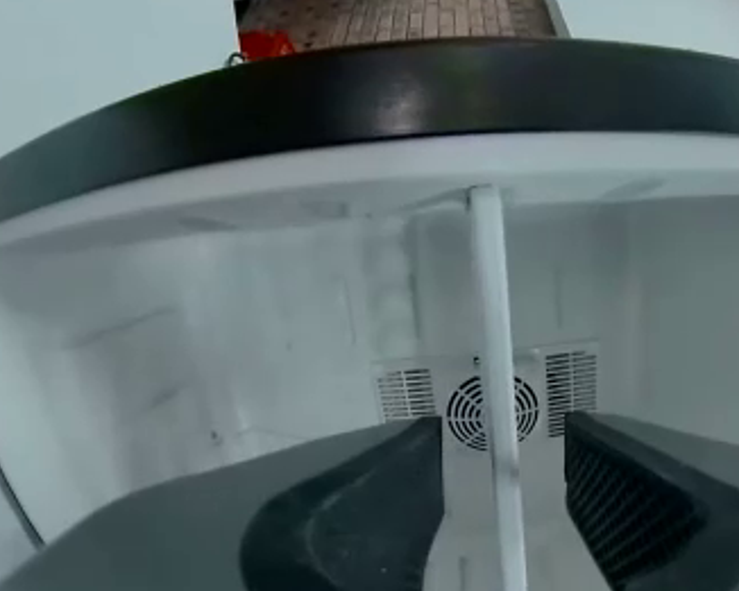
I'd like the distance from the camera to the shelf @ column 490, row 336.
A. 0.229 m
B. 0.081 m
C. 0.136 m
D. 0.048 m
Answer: B
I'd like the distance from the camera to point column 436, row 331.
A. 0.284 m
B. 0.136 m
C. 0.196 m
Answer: A
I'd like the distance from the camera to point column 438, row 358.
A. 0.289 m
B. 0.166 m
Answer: A
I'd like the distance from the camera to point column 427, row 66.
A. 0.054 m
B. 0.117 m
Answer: A
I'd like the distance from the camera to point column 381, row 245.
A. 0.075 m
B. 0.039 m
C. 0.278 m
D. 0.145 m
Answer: C
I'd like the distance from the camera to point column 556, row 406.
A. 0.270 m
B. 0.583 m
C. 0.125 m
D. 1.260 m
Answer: A
